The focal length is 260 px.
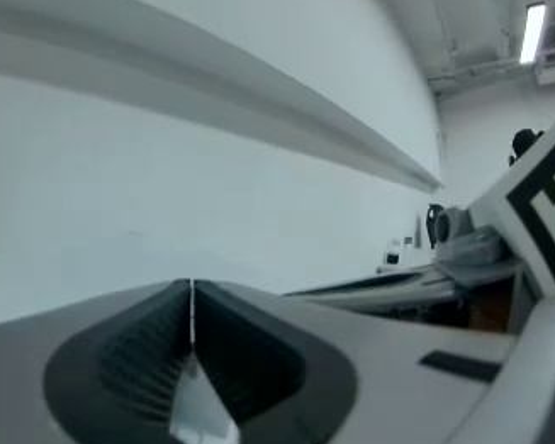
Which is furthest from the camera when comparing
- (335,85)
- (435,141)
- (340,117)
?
(435,141)

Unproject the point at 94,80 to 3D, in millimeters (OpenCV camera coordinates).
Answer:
(-360, -278, 370)

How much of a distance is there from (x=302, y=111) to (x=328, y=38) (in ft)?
1.00

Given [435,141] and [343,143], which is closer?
[343,143]

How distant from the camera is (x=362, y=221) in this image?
1457 mm

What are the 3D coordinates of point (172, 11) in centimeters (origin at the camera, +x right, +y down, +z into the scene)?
(-17.5, -39.3, 34.3)

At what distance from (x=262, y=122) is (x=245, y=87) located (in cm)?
12.8

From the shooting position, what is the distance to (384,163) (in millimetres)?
1782

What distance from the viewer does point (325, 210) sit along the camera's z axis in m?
1.11

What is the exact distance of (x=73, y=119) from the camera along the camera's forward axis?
355mm

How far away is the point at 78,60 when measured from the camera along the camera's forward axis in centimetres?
33.5

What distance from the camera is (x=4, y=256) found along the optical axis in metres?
0.29

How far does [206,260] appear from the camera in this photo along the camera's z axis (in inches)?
25.60

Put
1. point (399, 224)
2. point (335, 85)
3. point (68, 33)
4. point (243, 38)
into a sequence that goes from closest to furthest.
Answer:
point (68, 33) < point (243, 38) < point (335, 85) < point (399, 224)

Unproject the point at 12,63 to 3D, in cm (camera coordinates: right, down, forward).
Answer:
(-46.6, -26.8, 23.6)

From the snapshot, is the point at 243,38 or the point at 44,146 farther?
the point at 243,38

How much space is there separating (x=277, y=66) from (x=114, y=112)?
42.8cm

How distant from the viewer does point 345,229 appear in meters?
1.29

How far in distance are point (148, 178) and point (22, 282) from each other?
33.0cm

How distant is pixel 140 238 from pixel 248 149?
1.328 feet

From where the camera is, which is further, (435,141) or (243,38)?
(435,141)

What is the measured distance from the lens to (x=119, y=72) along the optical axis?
40.9 cm

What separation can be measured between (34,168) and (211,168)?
414mm
